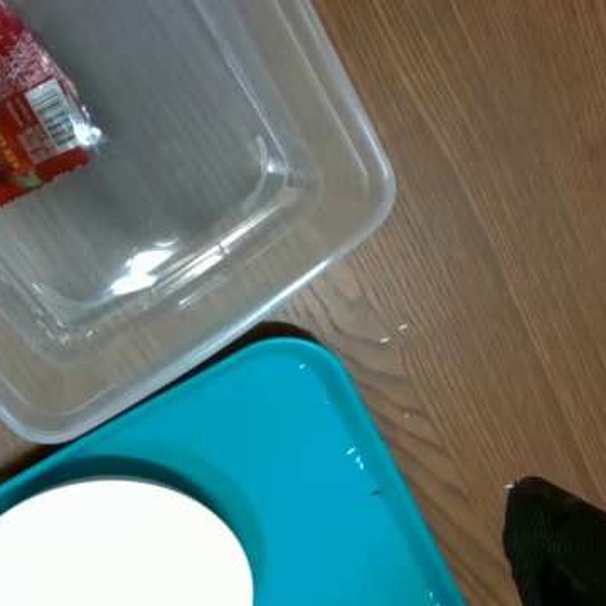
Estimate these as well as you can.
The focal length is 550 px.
[INFO] sideways and up-down TCP shift to the red wrapper: 10.7 cm to the left; 2.6 cm up
[INFO] measured depth of the red wrapper: 26.1 cm
